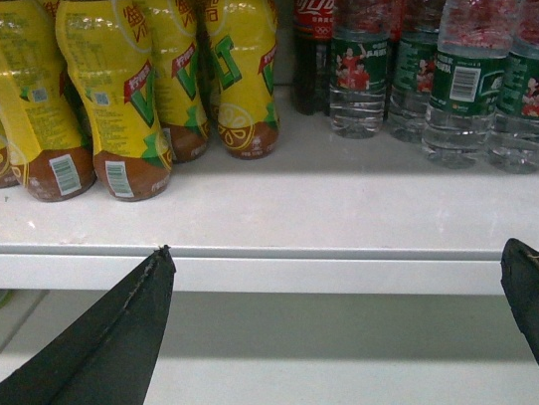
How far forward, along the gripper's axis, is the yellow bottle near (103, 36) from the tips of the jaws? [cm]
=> 22.2
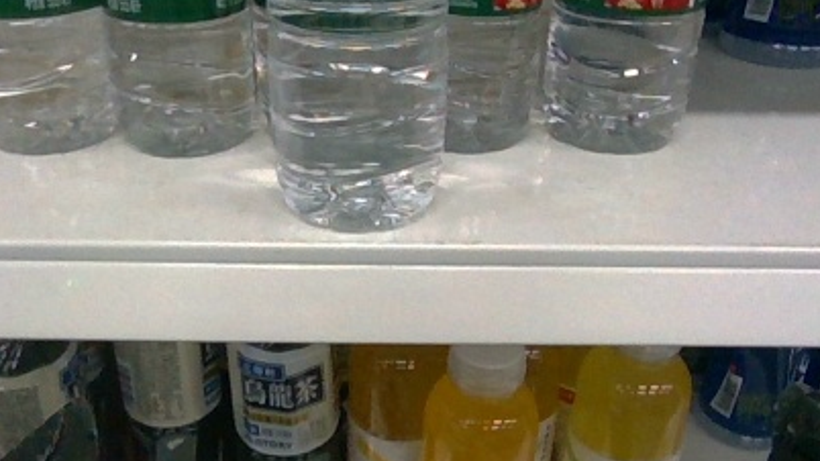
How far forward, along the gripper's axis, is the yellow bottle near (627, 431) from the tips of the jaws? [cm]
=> 27.0
